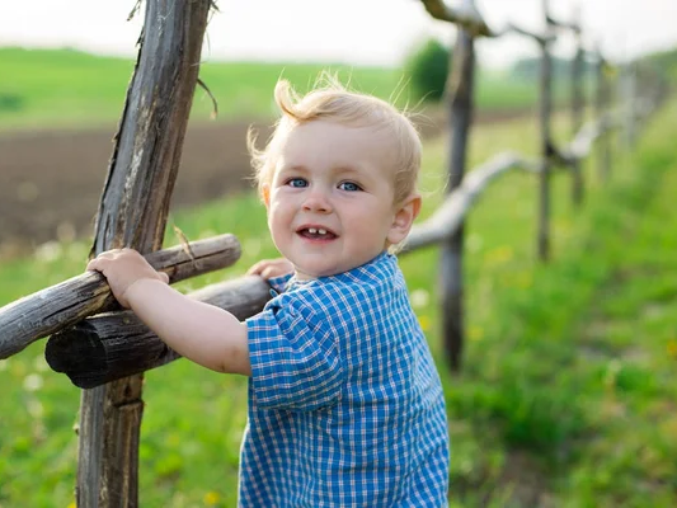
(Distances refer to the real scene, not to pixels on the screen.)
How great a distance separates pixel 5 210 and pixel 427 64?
93.6ft

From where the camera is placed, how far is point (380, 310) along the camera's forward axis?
151 cm

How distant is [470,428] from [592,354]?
1.32 meters

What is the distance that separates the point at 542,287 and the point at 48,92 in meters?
35.8

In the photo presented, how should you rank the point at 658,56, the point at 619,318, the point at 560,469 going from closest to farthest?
the point at 560,469 → the point at 619,318 → the point at 658,56

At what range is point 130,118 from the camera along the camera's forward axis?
5.20 ft

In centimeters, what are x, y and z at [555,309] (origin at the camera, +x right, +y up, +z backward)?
(133, -34, -476)

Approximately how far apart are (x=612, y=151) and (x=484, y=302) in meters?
9.93

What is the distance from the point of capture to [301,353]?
4.56 feet

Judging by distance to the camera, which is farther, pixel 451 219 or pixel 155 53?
pixel 451 219

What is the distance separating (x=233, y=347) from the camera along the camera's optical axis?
55.6 inches

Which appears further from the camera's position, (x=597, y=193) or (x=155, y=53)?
(x=597, y=193)

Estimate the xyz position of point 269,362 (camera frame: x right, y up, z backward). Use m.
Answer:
(-0.12, -0.20, -1.39)

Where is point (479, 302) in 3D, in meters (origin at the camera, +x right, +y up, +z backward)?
(0.88, -0.31, -4.85)

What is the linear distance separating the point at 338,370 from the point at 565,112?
28.7m

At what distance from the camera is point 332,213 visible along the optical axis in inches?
60.8

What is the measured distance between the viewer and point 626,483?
297 cm

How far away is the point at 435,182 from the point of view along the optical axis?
20.8 ft

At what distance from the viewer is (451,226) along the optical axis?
11.8 ft

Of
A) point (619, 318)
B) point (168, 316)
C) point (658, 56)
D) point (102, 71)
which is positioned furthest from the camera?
point (658, 56)

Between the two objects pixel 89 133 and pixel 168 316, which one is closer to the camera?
pixel 168 316

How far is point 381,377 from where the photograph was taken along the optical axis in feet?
5.00

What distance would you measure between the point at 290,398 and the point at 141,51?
2.52 ft
